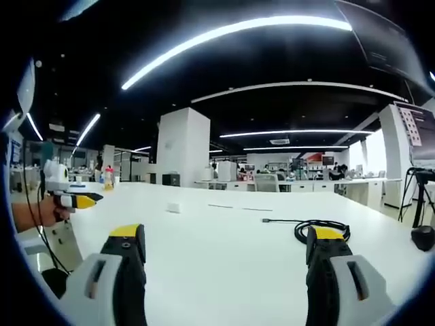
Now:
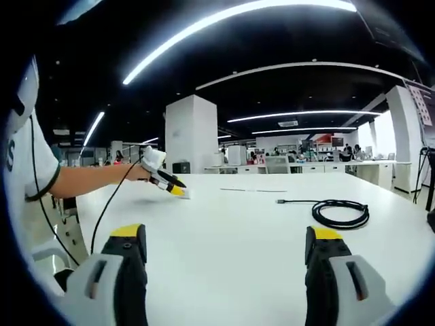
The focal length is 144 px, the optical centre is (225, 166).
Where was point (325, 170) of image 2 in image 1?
[314, 188]
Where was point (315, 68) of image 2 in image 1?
[310, 87]
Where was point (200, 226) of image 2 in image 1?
[189, 239]
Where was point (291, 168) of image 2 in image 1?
[280, 186]
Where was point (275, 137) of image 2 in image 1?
[266, 154]
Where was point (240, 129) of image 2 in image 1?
[232, 144]
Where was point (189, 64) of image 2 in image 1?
[187, 77]
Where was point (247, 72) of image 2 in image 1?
[243, 88]
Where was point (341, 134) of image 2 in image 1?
[332, 153]
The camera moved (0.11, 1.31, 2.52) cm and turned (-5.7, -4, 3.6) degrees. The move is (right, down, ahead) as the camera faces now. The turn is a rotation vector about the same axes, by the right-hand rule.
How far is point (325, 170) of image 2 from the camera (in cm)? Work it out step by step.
Same point in image 1: (314, 188)
Lens distortion: too large to triangulate
Depth ≈ 201.2 cm
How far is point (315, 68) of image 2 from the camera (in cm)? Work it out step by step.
Same point in image 1: (310, 87)
Lens distortion: too large to triangulate
Depth ≈ 202.5 cm
